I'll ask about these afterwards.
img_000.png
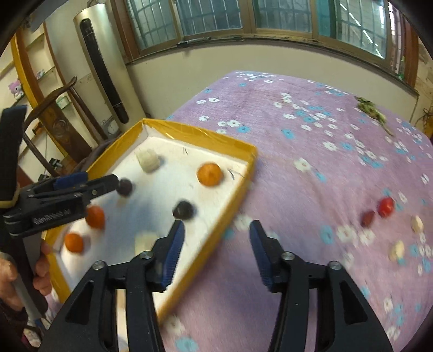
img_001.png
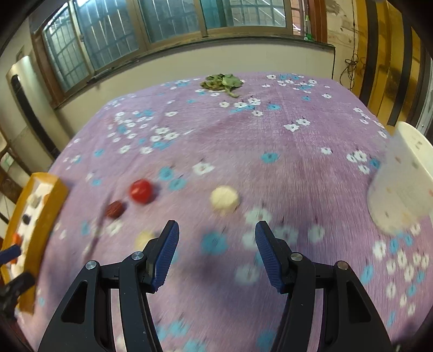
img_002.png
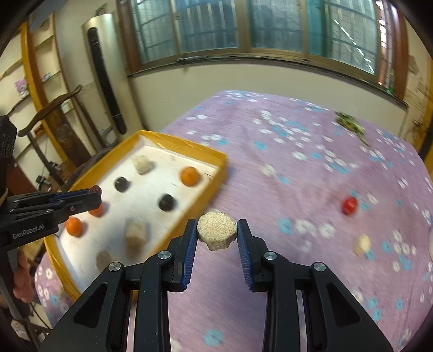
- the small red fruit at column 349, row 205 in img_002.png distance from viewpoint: 0.186 metres
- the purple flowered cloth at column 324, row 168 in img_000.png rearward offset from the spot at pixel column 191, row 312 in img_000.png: 0.082 metres
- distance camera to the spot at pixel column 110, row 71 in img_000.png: 1.120 metres
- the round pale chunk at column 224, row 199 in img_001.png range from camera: 0.165 metres
